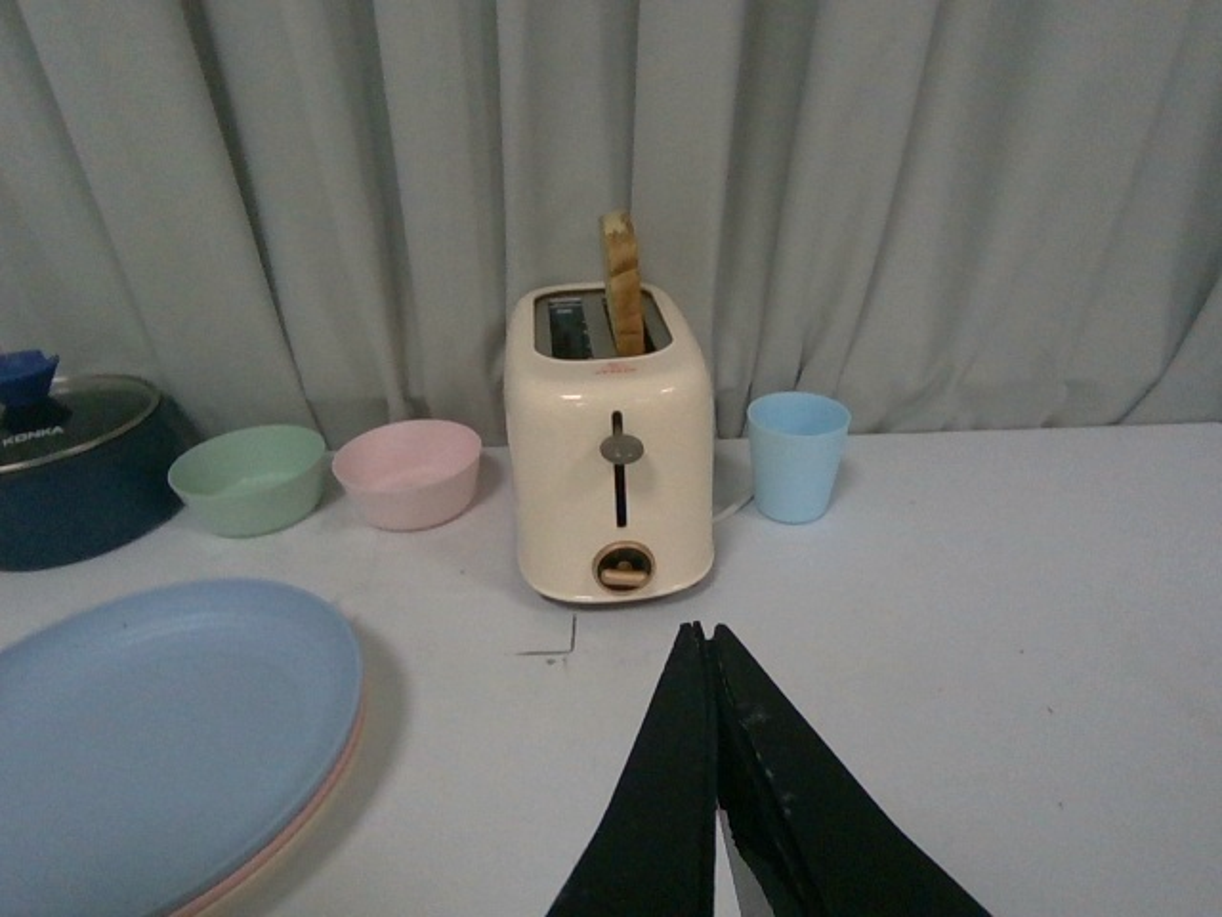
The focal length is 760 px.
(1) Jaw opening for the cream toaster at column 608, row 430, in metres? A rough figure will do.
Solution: That'd be about 0.12 m.
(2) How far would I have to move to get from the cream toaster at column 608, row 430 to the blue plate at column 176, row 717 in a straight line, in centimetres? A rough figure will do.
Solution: 29 cm
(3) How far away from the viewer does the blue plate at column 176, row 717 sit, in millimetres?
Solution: Its depth is about 427 mm.
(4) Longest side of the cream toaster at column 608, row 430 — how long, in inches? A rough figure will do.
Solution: Around 8 in long.
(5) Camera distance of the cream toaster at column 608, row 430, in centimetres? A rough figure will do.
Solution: Depth: 44 cm.
